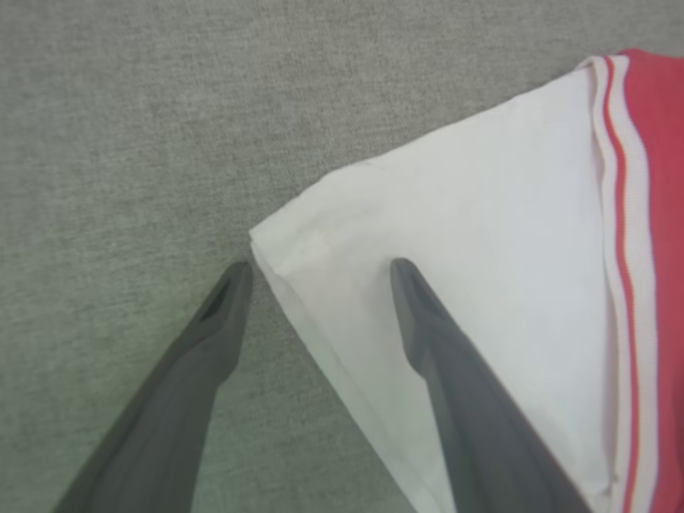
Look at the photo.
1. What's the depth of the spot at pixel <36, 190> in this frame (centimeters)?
Approx. 10.2 cm.
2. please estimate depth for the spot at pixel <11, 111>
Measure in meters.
Approx. 0.102 m.
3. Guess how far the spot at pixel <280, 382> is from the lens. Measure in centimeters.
Approx. 10.9 cm.
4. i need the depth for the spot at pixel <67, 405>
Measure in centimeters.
Approx. 10.1 cm.
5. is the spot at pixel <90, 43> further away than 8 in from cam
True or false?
False.
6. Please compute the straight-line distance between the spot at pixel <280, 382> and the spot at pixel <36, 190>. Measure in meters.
Approx. 0.095 m.
